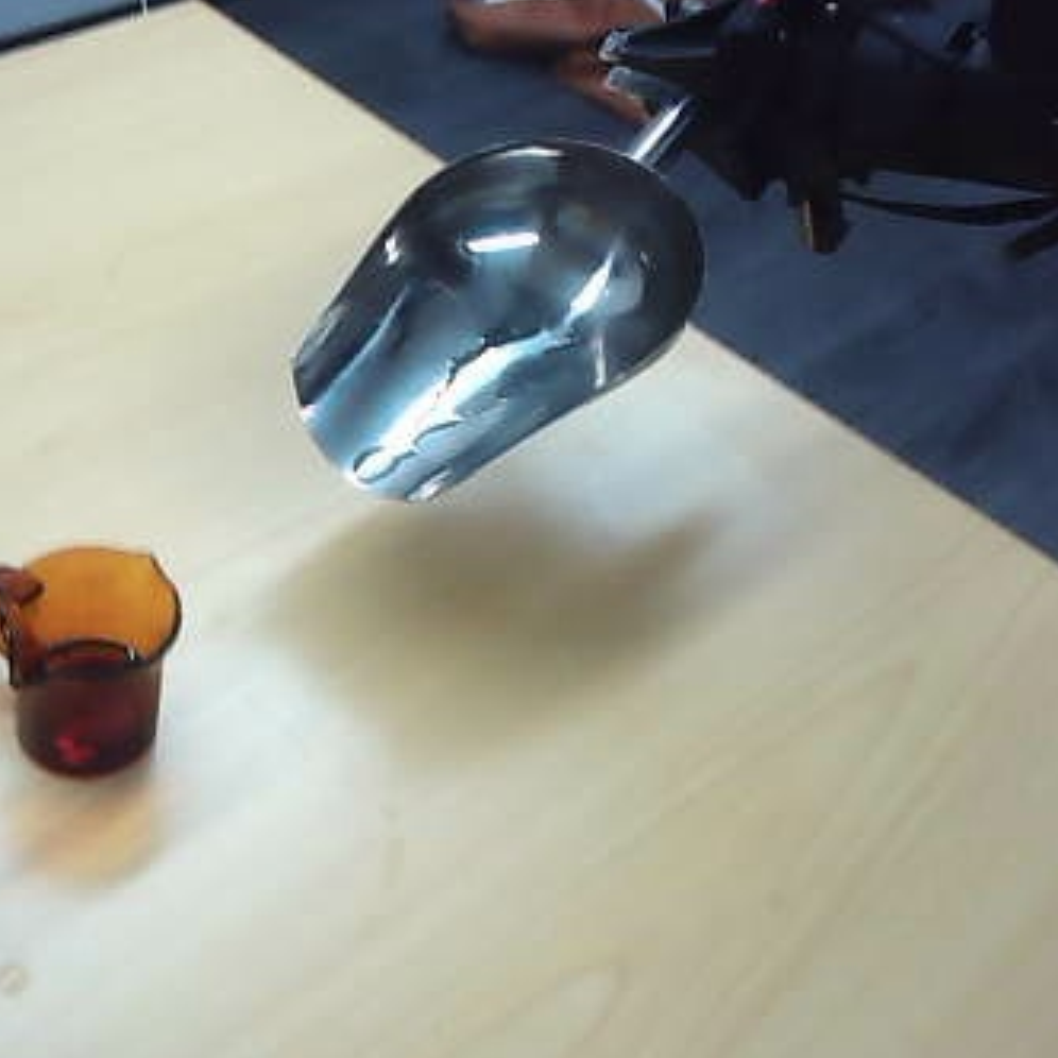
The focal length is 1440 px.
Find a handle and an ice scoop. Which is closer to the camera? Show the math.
Handle: pixel (664, 135), depth ≈ 59.0 cm
Ice scoop: pixel (501, 313), depth ≈ 53.4 cm
Depths: 53.4 < 59.0
Closer: ice scoop
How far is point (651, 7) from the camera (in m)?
2.520
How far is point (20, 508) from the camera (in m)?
0.580
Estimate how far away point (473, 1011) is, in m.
0.460
